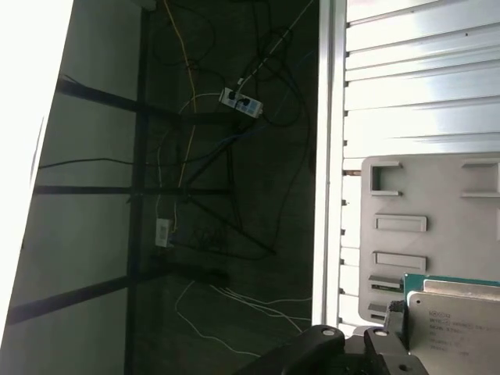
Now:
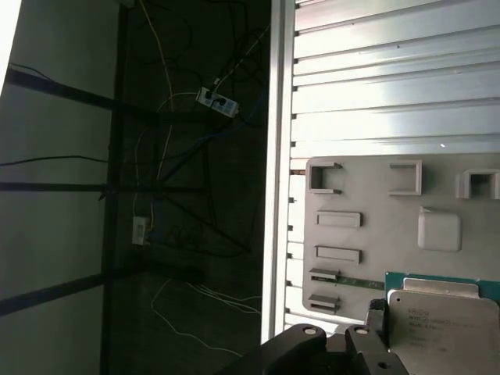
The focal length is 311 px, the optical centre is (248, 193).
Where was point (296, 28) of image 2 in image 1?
[348, 19]
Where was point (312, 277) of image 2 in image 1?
[372, 286]
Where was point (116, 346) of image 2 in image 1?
[140, 348]
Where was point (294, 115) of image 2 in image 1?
[346, 111]
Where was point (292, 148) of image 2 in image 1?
[344, 147]
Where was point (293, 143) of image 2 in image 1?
[345, 142]
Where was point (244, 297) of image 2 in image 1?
[270, 300]
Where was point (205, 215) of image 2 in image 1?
[230, 217]
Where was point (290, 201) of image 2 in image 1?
[342, 203]
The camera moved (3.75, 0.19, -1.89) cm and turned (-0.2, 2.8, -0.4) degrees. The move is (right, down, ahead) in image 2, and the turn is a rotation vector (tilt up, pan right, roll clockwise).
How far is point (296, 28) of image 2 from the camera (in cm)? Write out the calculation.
Match in image 1: (348, 19)
Lens distortion: small
Without the rotation = (348, 19) rotated by (0.2, -2.8, 0.4) degrees = (333, 21)
Shift in x = 333 - 296 = 37 px
Pixels from centre = 333 - 248 = 85 px
Depth = (focal length · move right - pixels from centre · move ahead) / shift = (311 · 3.75 - 85 · (-1.89)) / 37 = (1166.25 - (-160.65)) / 37 = 1326.9 / 37 = 35.9 cm
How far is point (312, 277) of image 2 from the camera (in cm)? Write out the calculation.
Match in image 1: (372, 286)
Lens distortion: small
Without the rotation = (372, 286) rotated by (0.2, -2.8, 0.4) degrees = (354, 284)
Shift in x = 354 - 312 = 42 px
Pixels from centre = 354 - 248 = 106 px
Depth = (focal length · move right - pixels from centre · move ahead) / shift = (311 · 3.75 - 106 · (-1.89)) / 42 = (1166.25 - (-200.34)) / 42 = 1366.59 / 42 = 32.5 cm
